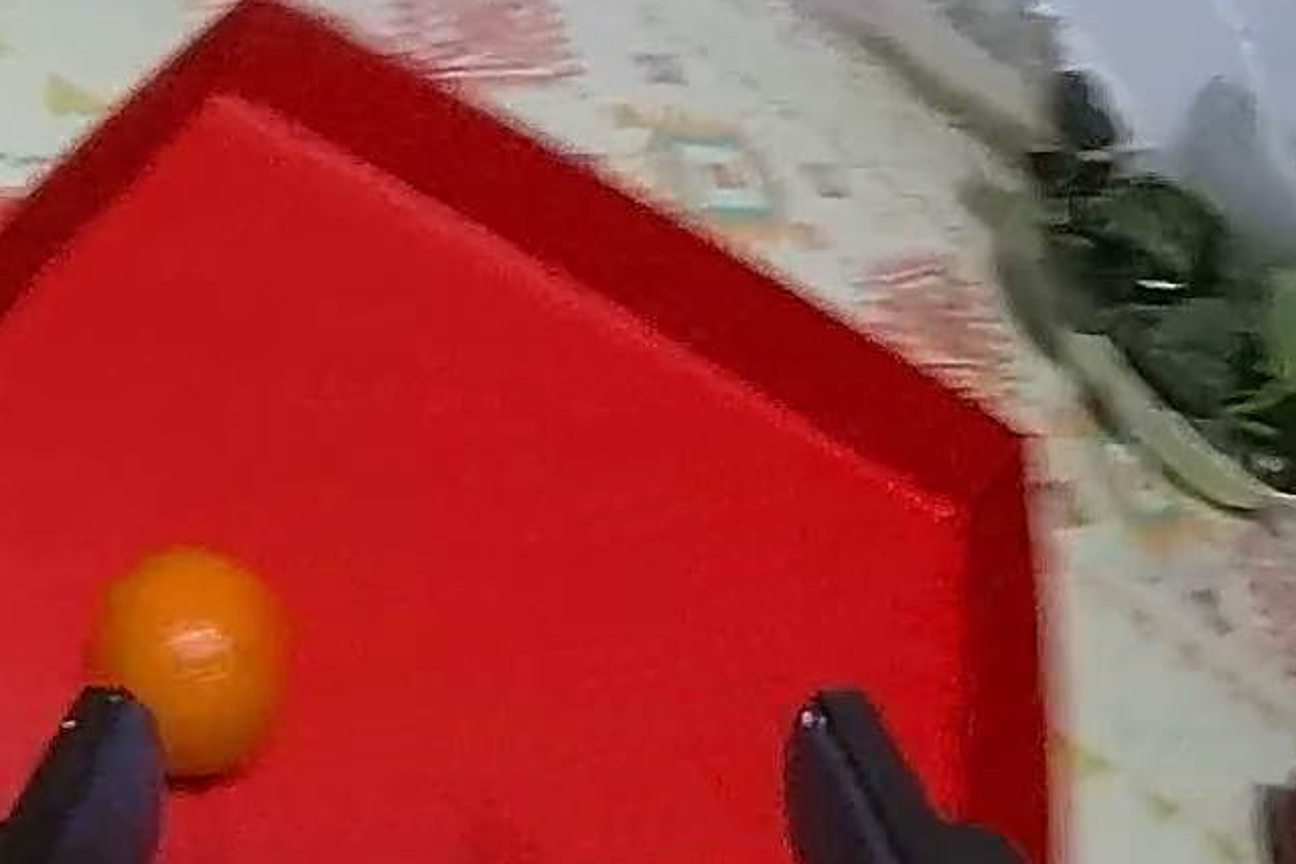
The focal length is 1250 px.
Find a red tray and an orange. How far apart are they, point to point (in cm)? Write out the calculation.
Red tray: at (564, 493), depth ≈ 26.0 cm
Orange: at (193, 631), depth ≈ 16.6 cm
Difference across the image ≈ 5.8 cm
Depth difference = 26.0 − 16.6 = 9.4 cm
Straight-line distance = √(difference across the image² + depth difference²) = √(5.8² + 9.4²) = 11.0 cm
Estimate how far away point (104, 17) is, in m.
0.306
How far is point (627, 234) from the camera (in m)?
0.295
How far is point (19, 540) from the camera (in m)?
0.197
